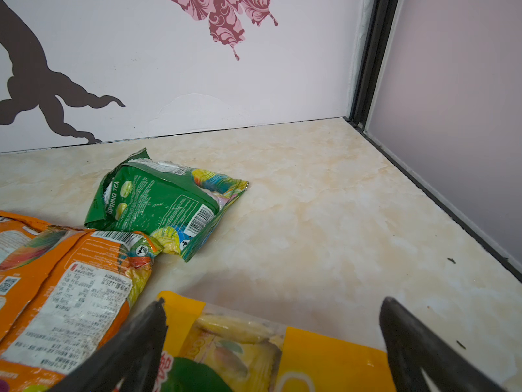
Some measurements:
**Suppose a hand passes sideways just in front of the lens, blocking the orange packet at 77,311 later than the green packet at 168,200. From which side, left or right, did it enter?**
Right

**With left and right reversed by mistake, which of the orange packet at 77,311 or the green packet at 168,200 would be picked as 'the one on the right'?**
The orange packet

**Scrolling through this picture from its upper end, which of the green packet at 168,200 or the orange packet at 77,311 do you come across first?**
The green packet

